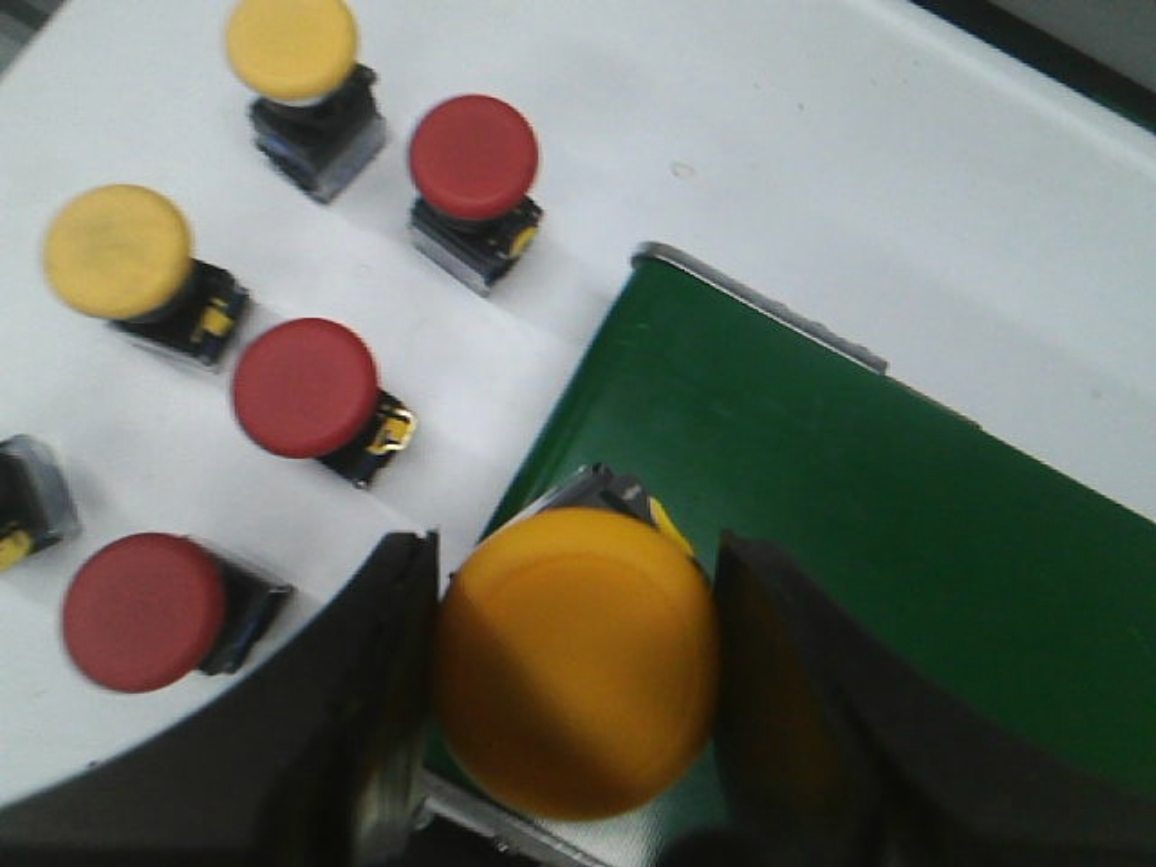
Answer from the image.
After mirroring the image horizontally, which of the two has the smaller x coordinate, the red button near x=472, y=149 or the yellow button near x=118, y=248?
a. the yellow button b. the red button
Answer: b
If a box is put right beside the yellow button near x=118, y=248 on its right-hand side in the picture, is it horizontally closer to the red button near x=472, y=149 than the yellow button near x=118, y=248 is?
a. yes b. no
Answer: a
